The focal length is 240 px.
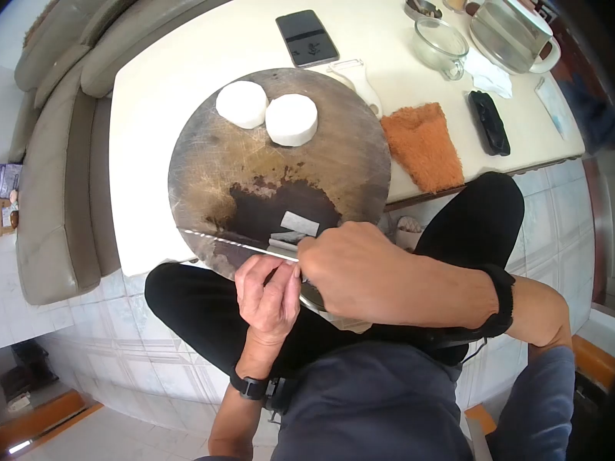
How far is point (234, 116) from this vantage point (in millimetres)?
264

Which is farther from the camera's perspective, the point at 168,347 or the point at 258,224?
the point at 168,347

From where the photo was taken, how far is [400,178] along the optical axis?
307 millimetres

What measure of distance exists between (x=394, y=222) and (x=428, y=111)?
0.522 metres

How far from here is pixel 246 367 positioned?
283 mm

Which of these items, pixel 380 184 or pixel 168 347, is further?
pixel 168 347

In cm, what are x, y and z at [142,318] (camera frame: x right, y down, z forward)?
(-80.3, 42.9, 89.4)

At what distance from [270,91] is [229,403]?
453 millimetres

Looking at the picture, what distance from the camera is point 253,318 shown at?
0.805 feet

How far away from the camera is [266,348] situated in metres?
0.285

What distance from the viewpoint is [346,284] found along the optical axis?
16.6 centimetres

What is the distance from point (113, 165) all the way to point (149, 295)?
32.1 cm

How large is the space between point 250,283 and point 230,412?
216 millimetres

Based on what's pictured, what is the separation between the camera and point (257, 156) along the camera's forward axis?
0.958ft

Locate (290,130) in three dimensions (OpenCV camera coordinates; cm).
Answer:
(-1.7, -11.6, 25.5)

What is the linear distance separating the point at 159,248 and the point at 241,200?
0.210 m

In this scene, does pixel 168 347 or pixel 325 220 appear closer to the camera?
pixel 325 220

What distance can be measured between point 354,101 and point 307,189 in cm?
13.5

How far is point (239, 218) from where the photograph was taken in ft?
0.961

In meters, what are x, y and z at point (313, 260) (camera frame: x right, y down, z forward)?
(0.005, 0.022, 0.174)

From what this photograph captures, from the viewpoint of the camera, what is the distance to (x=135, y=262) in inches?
14.44
